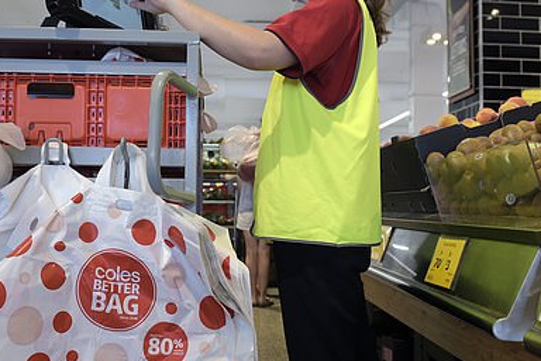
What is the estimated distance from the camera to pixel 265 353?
3642 millimetres

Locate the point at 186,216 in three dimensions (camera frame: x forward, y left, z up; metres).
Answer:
(1.19, 0.16, -0.07)

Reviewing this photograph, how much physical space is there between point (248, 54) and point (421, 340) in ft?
4.07

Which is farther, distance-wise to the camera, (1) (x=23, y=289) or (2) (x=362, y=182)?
(2) (x=362, y=182)

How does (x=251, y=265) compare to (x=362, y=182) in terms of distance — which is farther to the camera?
(x=251, y=265)

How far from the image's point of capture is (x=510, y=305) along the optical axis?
43.0 inches

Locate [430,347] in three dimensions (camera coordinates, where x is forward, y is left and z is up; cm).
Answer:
(195, -51, -53)

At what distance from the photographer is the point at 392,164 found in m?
2.37

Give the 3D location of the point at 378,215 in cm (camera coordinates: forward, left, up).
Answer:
(153, -27, -9)

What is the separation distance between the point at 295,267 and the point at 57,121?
65 centimetres

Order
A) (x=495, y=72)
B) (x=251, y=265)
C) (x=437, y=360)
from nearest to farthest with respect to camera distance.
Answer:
(x=437, y=360) < (x=495, y=72) < (x=251, y=265)

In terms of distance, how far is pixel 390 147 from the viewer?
231cm

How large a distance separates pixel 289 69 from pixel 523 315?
74cm

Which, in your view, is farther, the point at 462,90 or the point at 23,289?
the point at 462,90

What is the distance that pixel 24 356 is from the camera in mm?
1062

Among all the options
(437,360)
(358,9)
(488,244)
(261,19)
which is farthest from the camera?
(261,19)

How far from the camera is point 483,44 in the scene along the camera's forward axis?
13.3 ft

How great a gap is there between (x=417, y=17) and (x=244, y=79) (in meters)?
6.23

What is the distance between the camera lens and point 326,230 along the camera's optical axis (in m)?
1.44

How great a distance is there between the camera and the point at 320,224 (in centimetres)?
145

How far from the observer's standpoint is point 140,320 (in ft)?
3.60

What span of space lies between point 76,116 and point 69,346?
536 millimetres

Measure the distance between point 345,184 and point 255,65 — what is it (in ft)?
1.14
